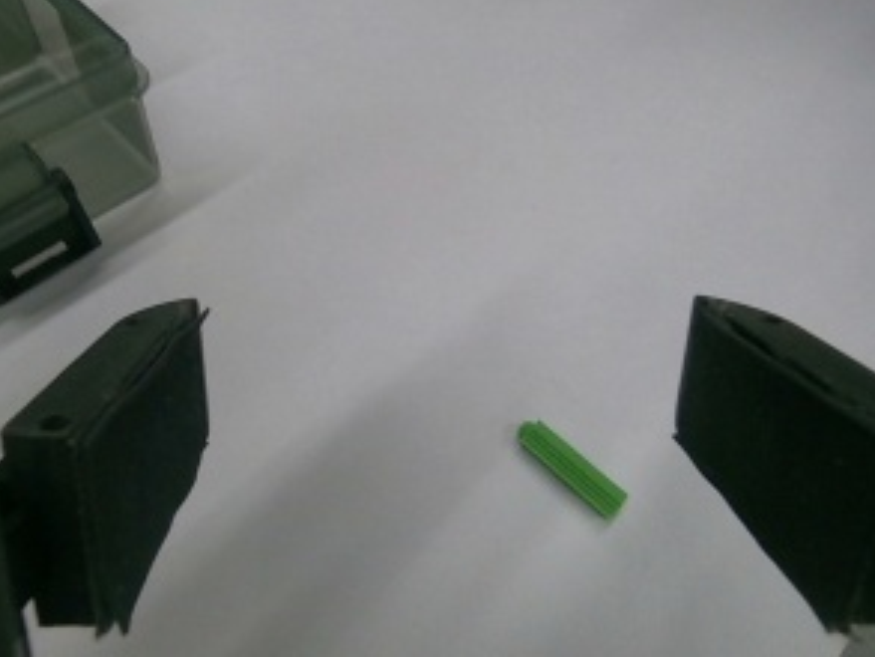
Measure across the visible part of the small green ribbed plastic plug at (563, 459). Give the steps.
Real span ≈ 2.5 cm
Opposite edges: (524, 424), (619, 510)
Apparent span = √((619 - 524)² + (510 - 424)²) = 128 px
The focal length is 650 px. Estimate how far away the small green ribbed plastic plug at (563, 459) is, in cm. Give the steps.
Depth = focal length × real span / apparent span = 650 × 2.5 / 128 = 12.7 cm
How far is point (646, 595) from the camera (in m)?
0.129
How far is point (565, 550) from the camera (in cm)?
13.2
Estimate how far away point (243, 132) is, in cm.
18.5
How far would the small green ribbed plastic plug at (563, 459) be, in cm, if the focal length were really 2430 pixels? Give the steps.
Depth = focal length × real span / apparent span = 2430 × 2.5 / 128 = 47.5 cm
